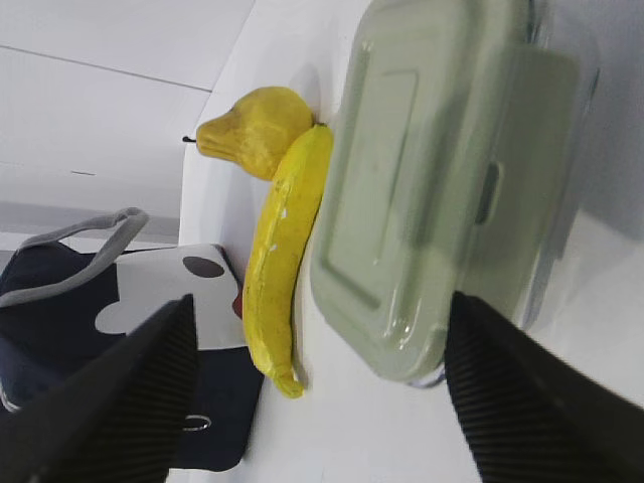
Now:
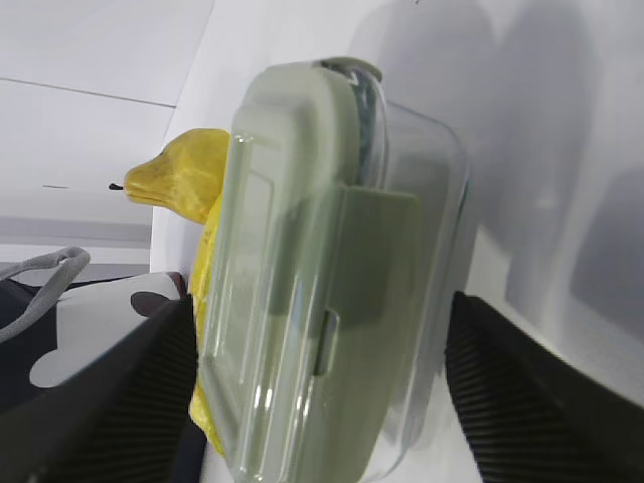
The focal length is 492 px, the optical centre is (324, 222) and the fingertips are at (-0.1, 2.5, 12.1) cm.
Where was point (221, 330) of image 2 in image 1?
[340, 231]
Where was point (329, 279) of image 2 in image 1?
[497, 132]
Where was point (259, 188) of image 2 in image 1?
[397, 82]
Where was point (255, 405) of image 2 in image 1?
[406, 265]
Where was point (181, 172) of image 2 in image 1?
[253, 125]
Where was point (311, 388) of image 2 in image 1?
[472, 236]
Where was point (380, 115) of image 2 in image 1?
out of view
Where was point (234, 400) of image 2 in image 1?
[368, 281]
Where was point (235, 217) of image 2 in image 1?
[358, 122]
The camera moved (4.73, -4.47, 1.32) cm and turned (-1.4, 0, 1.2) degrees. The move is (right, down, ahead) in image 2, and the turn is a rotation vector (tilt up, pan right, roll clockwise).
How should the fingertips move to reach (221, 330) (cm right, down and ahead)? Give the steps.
Same point in image 1: (340, 231)
Lens distortion: small
Without the rotation = (340, 231) rotated by (1.4, 0, -1.2) degrees = (340, 219)
Disparity in x = 340 − 221 = 119 px
Pixels from centre = 340 − 324 = 16 px
Depth = (focal length × move right − pixels from centre × move ahead) / disparity = (492 × 4.73 − 16 × 1.32) / 119 = (2327.16 − 21.12) / 119 = 2306.04 / 119 = 19.4 cm
Right of the camera = (x − centre x) × depth / focal length = (221 − 324) × 19.4 / 492 = -4.1 cm
Down from the camera = (y − centre y) × depth / focal length = (330 − 222) × 19.4 / 492 = 4.3 cm
From the fingertips = (right, down, depth) − fingertips = (-4.1, 4.3, 19.4) − (-0.1, 2.5, 12.1) = (-4.0, 1.8, 7.3) cm
Would the fingertips close on that exact spot? no
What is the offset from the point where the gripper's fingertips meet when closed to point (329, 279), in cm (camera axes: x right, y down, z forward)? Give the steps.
Same point in image 1: (497, 132)
Lens distortion: small
Without the rotation = (497, 132) rotated by (1.4, 0, -1.2) degrees = (496, 116)
Disparity in x = 496 − 329 = 167 px
Pixels from centre = 496 − 324 = 172 px
Depth = (focal length × move right − pixels from centre × move ahead) / disparity = (492 × 4.73 − 172 × 1.32) / 167 = (2327.16 − 227.04) / 167 = 2100.12 / 167 = 12.6 cm
Right of the camera = (x − centre x) × depth / focal length = (329 − 324) × 12.6 / 492 = 0.1 cm
Down from the camera = (y − centre y) × depth / focal length = (279 − 222) × 12.6 / 492 = 1.5 cm
From the fingertips = (right, down, depth) − fingertips = (0.1, 1.5, 12.6) − (-0.1, 2.5, 12.1) = (0.2, -1.0, 0.5) cm
Would the fingertips close on that exact spot? maybe
